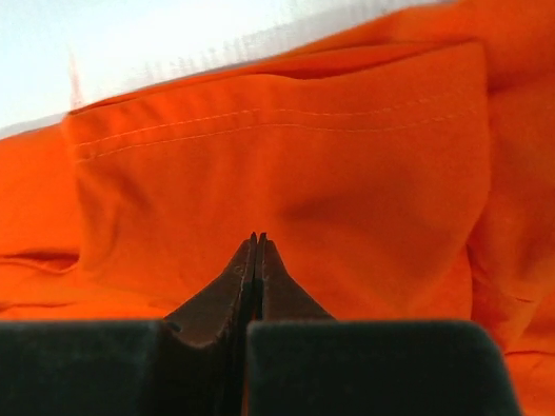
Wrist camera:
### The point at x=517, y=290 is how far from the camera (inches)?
5.8 in.

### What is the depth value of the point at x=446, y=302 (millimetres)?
158 mm.

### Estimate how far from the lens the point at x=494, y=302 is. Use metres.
0.153 m.

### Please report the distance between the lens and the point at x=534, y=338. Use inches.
6.7 in.

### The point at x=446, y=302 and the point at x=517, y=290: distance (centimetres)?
2.5 cm.

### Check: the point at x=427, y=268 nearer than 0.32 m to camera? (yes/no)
Yes.

